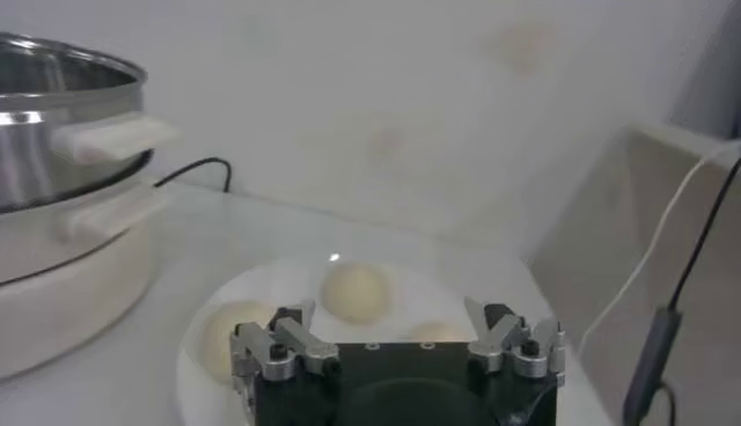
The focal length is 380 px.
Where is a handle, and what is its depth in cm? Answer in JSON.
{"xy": [109, 139], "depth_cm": 26.7}
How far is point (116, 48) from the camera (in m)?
0.580
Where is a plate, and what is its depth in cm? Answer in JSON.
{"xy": [284, 281], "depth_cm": 45.3}
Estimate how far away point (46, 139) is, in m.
0.253
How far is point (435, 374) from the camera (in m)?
0.143
